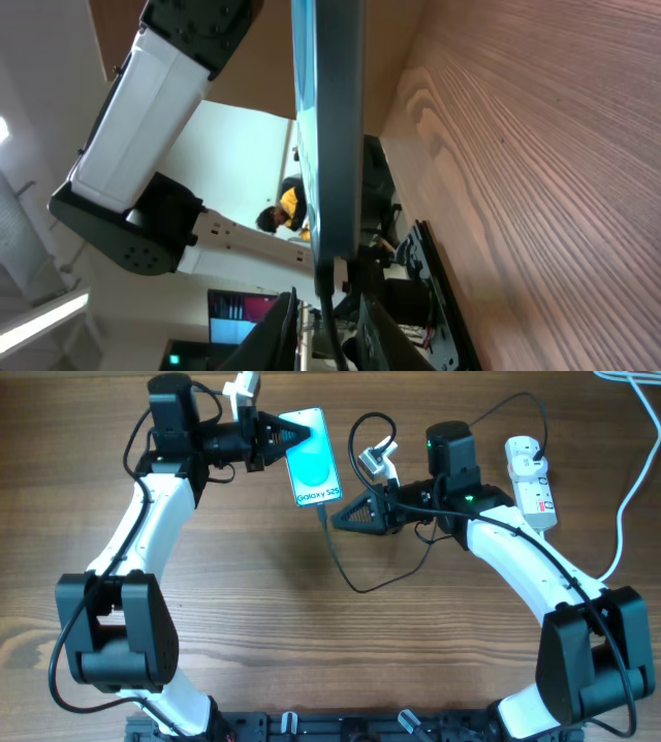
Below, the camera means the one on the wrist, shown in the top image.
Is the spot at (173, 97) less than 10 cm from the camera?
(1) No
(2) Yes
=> (1) No
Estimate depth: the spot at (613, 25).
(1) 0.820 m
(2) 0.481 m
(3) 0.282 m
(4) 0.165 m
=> (3) 0.282 m
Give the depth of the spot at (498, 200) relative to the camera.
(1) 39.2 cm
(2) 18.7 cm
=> (1) 39.2 cm
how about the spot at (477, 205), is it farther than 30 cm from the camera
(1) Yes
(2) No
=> (1) Yes
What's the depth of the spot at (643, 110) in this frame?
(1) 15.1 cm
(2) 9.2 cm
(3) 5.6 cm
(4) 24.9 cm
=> (4) 24.9 cm
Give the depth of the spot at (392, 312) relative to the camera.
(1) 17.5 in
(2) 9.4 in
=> (1) 17.5 in
